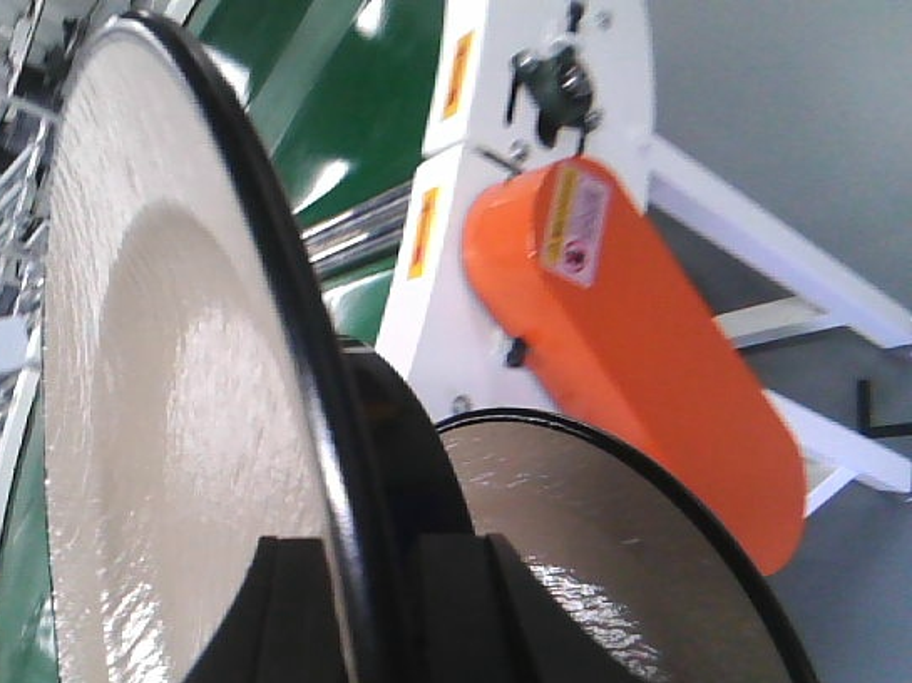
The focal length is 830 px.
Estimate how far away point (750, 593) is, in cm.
25.1
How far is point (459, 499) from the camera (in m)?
0.128
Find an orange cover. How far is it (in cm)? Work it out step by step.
Position in the image: (628, 335)
Opposite edges: (507, 180), (782, 567)
Span in the image = sqrt((782 - 507)^2 + (567 - 180)^2) = 475 px
True span ≈ 35.3 cm
Distance = focal length * true span / span in the image = 830 * 35.3 / 475 = 61.7 cm
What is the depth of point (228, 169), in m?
0.127
